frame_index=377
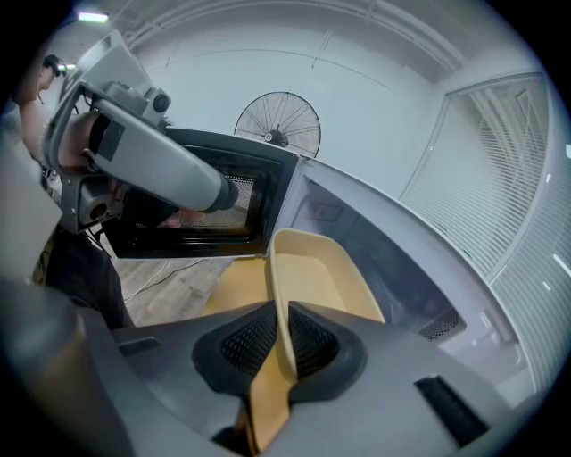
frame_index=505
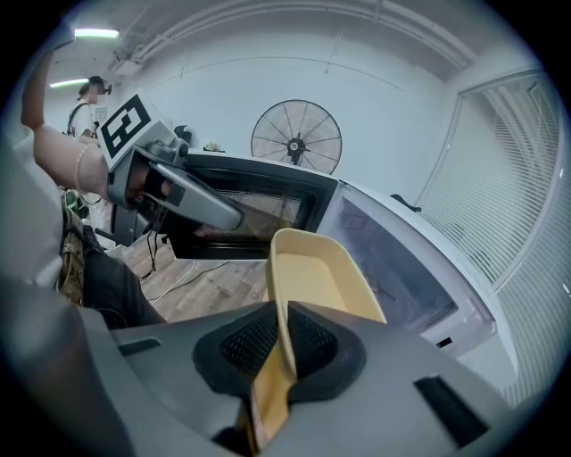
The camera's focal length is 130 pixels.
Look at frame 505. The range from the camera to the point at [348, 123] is 1.106 m.
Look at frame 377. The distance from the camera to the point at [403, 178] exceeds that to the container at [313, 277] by 0.874 m.
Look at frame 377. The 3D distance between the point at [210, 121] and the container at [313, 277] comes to 2.036 m.
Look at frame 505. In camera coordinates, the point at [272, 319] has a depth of 0.093 m.
